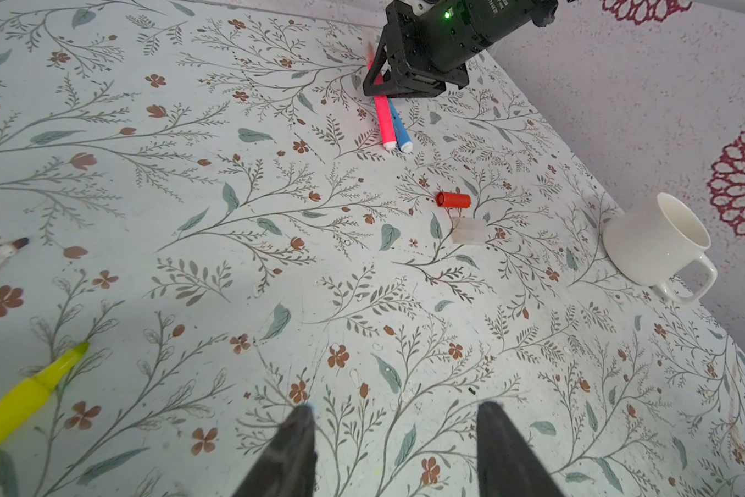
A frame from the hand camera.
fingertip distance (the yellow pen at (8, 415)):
21.1 cm
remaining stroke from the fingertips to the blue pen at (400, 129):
38.2 cm
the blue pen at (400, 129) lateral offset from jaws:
right 0.4 cm
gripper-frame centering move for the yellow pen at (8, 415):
left 18.8 cm, then down 7.5 cm
